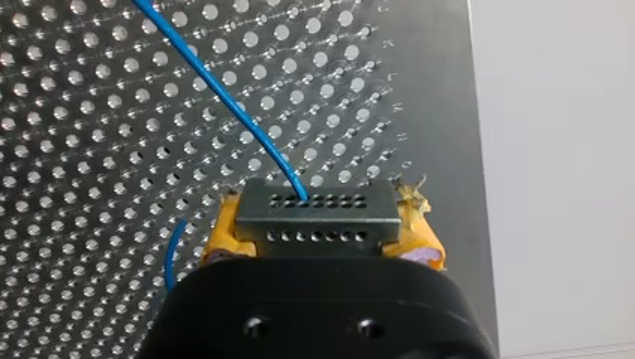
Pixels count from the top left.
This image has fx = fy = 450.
Work out how far the worktop at [420, 90] is from the camera's viewpoint. Roughly is fine.
313 mm

Report the depth value at the spot at [366, 53]. Roughly is fine.
305 mm

Tell me how far into the scene the spot at [190, 87] sits, measured from the camera. Roughly is fine.
305 mm

For this image, is the spot at [515, 310] less than 200 mm away from the camera? Reply YES or NO.
NO

So which is further, the spot at [385, 314] or the spot at [131, 184]?
The spot at [131, 184]

What is the depth value of the spot at [83, 138]? Roughly is fine.
313 mm

How far is the worktop at [420, 90] to the spot at [83, 138]? Roughly is fine.
235 mm

